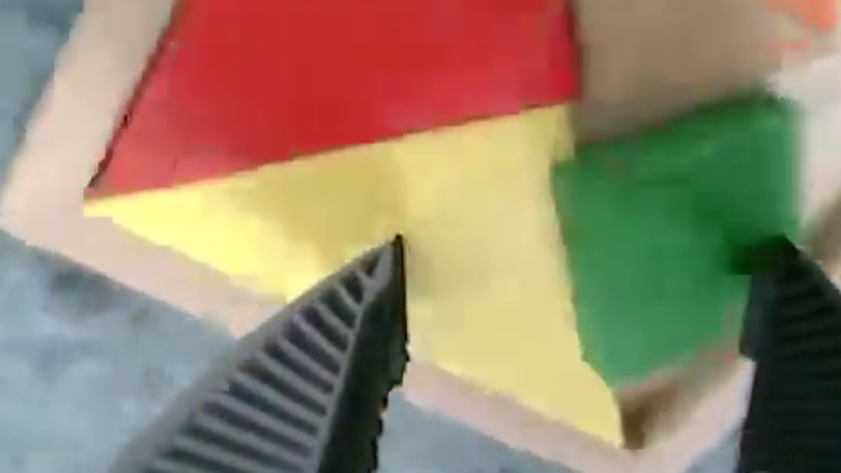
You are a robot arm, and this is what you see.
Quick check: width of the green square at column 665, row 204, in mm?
35
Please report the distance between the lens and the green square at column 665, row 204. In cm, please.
12.0
